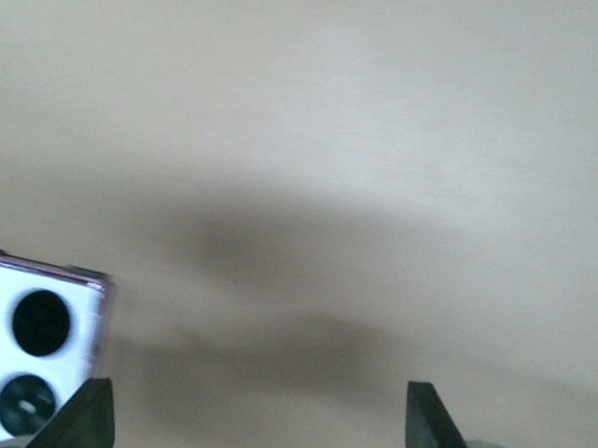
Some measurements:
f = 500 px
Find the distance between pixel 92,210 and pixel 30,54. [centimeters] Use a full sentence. The distance separating pixel 92,210 and pixel 30,54 is roughly 8.0 cm.
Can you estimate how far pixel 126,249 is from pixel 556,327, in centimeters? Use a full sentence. Taking depth into account, pixel 556,327 and pixel 126,249 are 20.3 cm apart.
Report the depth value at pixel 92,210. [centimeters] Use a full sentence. From the lens, pixel 92,210 is about 23.8 cm away.
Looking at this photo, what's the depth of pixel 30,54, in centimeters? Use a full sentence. The scene depth at pixel 30,54 is 23.5 cm.
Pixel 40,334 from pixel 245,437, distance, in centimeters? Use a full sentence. Measured in 3D, the distance from pixel 40,334 to pixel 245,437 is 10.6 cm.
